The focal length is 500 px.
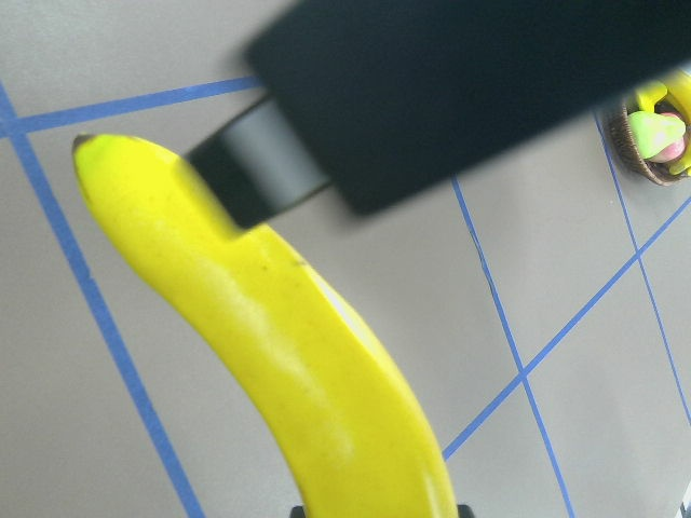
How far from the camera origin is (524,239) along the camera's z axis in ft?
2.122

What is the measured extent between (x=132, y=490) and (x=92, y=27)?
31.7 cm

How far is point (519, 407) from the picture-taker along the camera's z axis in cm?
59.6

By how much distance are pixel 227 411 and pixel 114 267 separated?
0.435 feet

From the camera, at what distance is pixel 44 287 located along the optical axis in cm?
31.2

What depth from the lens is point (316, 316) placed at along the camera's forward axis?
13.5cm

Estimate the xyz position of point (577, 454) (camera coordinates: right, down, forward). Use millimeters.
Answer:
(305, 256, 659)

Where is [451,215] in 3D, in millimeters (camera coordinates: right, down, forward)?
(120, -51, 563)

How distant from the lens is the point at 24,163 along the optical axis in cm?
31.3

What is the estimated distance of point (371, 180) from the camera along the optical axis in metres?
0.094

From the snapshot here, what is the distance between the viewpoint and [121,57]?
359mm

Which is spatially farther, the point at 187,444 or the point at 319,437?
the point at 187,444

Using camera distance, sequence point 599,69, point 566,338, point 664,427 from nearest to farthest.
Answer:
1. point 599,69
2. point 566,338
3. point 664,427

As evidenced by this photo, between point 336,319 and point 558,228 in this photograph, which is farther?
point 558,228

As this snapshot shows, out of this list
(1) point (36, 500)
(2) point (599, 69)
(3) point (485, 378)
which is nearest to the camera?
(2) point (599, 69)

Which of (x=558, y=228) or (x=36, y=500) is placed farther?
(x=558, y=228)

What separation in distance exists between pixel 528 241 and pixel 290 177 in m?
0.600

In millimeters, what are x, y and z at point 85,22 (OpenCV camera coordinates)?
(-181, -166, 347)

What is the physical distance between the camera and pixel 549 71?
0.218 feet

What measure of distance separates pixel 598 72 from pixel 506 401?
57.3cm

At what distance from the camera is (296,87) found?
0.290ft

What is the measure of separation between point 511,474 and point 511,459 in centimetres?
1.6

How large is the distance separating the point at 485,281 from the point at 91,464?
1.426 feet
